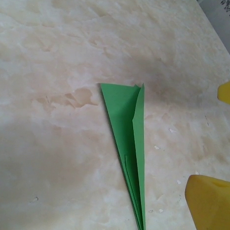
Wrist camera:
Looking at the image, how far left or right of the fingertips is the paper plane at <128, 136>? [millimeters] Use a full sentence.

The sideways correction needed to align the end effector with the paper plane at <128, 136> is 51 millimeters to the right.

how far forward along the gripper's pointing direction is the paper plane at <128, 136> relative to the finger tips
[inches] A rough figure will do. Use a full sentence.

Moving straight along its axis, the tool tip reaches the level of the paper plane at <128, 136> after 6 inches.

